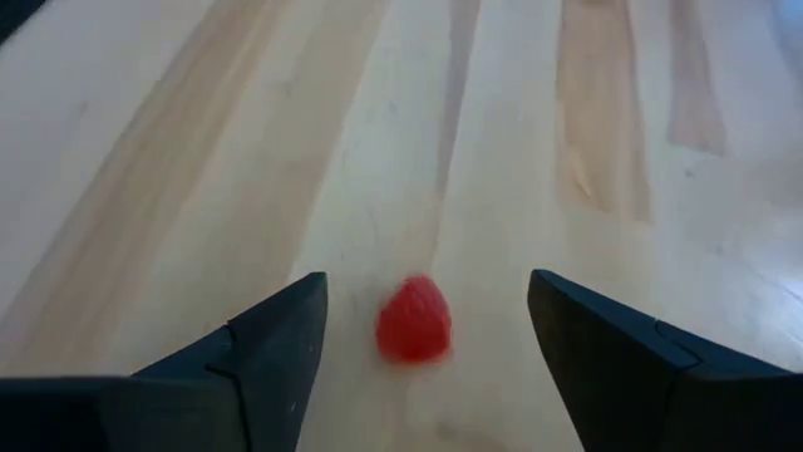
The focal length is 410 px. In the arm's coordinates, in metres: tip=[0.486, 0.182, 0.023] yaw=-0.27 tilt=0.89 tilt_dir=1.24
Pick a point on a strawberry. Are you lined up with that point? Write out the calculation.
Strawberry: at (414, 319)
Where the gripper would land if lowered straight down: (428, 315)
Error right in the picture ≈ -0.004 m
Error up in the picture ≈ -0.001 m
Picture right, in the arm's axes = (cos(yaw), sin(yaw)) = (cos(-0.27), sin(-0.27)) = (0.964, -0.267)
Picture up, in the arm's axes = (-sin(yaw), cos(yaw)) = (0.267, 0.964)
Move = error right × picture right + error up × picture up = -0.004 × (0.964, -0.267) + (-0.001) × (0.267, 0.964) = (-0.004, 0.000) m
Target = tip + move = (0.486, 0.182) + (-0.004, 0.000) = (0.482, 0.182) m
Distance to move = √((-0.004)² + 0.000²) = 0.004 m
Lined up (within 0.02 m)? 0.004 < 0.02, so yes
